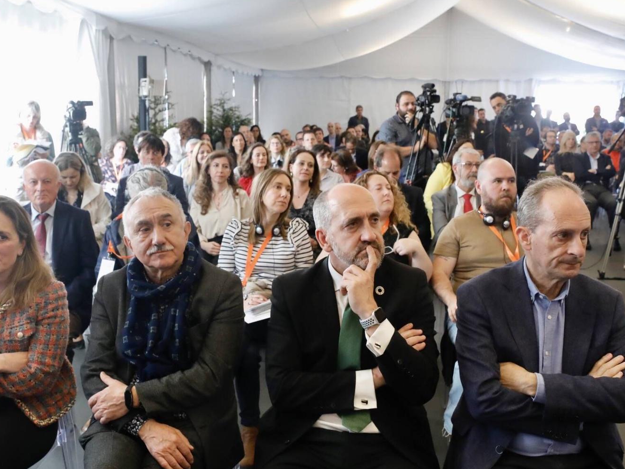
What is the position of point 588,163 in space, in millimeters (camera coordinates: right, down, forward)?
(3425, -878, 7929)

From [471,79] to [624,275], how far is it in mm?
12417

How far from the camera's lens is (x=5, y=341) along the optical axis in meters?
1.93

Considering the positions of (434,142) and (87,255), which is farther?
(434,142)

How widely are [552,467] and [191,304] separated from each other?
3.76 feet

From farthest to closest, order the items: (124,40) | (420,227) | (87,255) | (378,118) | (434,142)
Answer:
1. (378,118)
2. (124,40)
3. (434,142)
4. (420,227)
5. (87,255)

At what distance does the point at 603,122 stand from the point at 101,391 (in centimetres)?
1446

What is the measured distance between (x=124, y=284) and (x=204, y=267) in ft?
0.89

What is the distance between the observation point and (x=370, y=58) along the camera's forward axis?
58.2 ft

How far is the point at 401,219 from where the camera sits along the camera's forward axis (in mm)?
3420

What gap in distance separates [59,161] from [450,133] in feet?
10.4

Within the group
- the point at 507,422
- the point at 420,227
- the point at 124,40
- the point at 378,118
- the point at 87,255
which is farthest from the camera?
the point at 378,118

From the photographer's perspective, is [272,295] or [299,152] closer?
[272,295]

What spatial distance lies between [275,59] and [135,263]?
12572 millimetres

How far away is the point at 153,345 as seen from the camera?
1894mm

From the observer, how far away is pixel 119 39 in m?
7.81

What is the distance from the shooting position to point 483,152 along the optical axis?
235 inches

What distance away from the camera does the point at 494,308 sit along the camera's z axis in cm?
183

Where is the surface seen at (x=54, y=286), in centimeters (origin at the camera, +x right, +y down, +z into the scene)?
(-89, 18, 207)

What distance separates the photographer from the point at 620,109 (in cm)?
584

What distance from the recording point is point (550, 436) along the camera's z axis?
1.72m

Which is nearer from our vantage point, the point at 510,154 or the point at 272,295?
the point at 272,295

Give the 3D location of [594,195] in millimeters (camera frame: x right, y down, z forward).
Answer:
(3194, -448, 7252)
